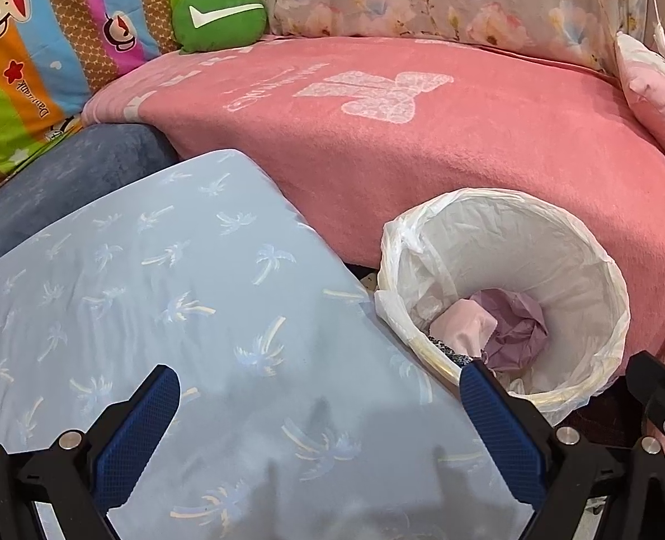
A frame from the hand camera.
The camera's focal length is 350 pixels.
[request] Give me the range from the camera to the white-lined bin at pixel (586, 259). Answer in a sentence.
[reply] The white-lined bin at pixel (586, 259) sits about 0.290 m away.
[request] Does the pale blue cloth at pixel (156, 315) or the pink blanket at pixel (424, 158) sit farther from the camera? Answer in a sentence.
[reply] It would be the pink blanket.
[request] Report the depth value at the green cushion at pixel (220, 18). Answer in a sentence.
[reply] I'd say 0.930 m.
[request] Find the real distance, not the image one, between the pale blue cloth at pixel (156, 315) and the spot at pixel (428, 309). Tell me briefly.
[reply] Estimated: 0.329 m.
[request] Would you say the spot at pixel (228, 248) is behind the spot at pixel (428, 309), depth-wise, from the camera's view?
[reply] No
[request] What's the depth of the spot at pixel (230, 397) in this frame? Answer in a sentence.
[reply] I'd say 0.228 m.
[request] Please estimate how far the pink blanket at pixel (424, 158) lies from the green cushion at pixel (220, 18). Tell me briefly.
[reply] About 1.053 m.
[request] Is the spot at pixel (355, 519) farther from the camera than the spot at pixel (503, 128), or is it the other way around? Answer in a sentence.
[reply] The farther one is the spot at pixel (503, 128).
